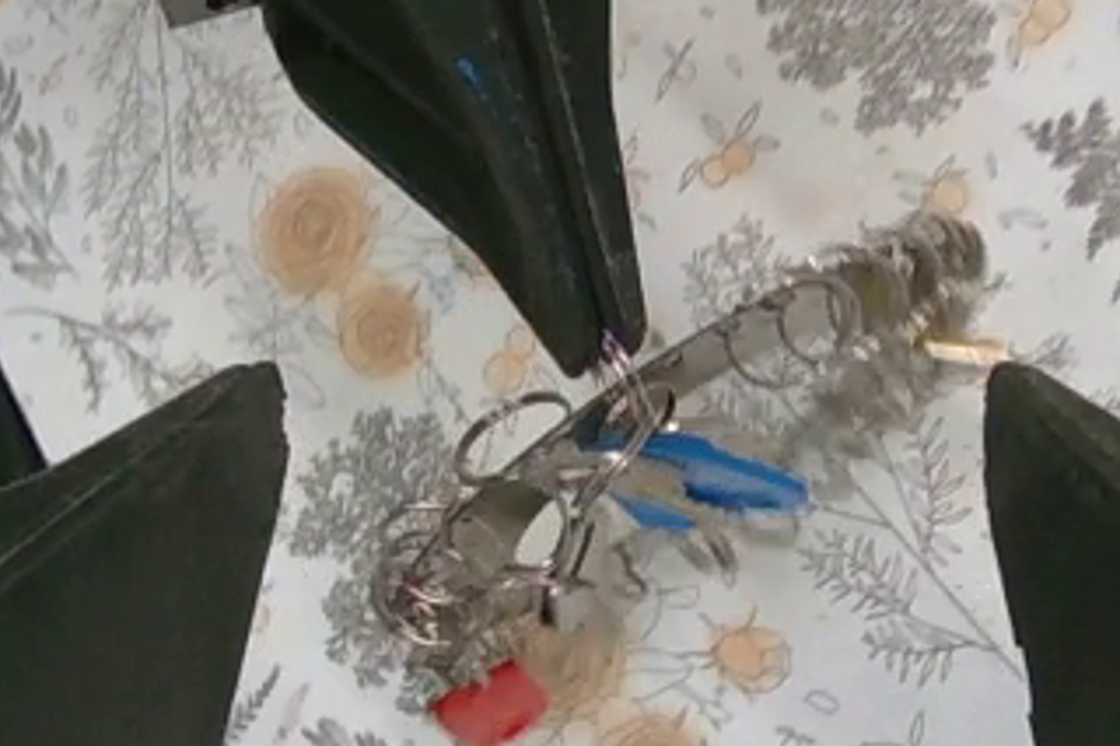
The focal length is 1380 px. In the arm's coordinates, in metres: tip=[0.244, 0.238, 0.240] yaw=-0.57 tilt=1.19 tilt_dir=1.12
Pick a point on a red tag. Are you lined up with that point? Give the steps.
Red tag: pixel (505, 705)
Where the gripper would land if it went straight down: (878, 545)
Error right in the image ~ -0.096 m
Error up in the image ~ -0.040 m
Image right, in the arm's axes = (cos(yaw), sin(yaw)) = (cos(-0.57), sin(-0.57)) = (0.842, -0.540)
Image up, in the arm's axes = (-sin(yaw), cos(yaw)) = (0.540, 0.842)
Move = error right * image right + error up * image up = -0.096 * (0.842, -0.540) + (-0.040) * (0.540, 0.842) = (-0.102, 0.018) m
New position = tip + move = (0.244, 0.238) + (-0.102, 0.018) = (0.142, 0.256) m
Length of the move = sqrt((-0.102)**2 + 0.018**2) = 0.104 m
Lined up (within 0.02 m)? 0.104 >= 0.02, so no
